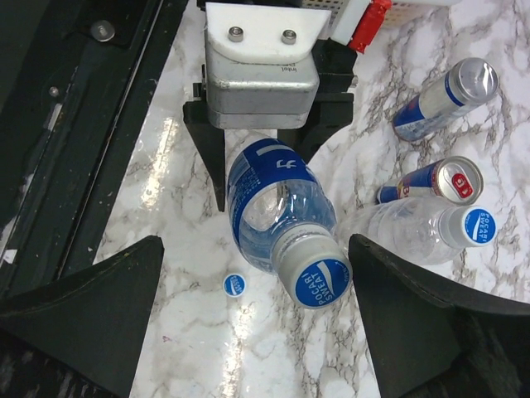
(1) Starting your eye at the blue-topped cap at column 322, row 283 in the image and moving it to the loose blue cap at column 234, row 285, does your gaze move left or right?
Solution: left
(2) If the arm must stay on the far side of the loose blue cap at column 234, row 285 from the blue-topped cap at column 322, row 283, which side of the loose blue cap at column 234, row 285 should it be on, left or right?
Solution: left
